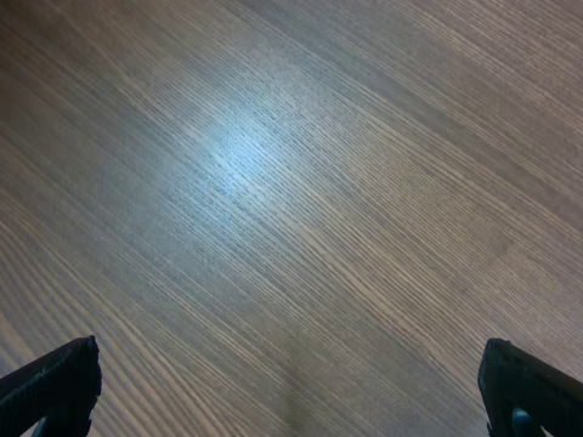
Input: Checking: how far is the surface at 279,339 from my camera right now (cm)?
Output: Estimated at 27.4 cm.
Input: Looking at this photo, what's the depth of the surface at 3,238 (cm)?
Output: Around 29.3 cm.
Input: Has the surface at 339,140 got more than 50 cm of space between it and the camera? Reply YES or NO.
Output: NO
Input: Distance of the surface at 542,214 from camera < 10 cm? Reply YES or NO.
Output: NO
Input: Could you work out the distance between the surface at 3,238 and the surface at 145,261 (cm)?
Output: Approximately 11.2 cm.
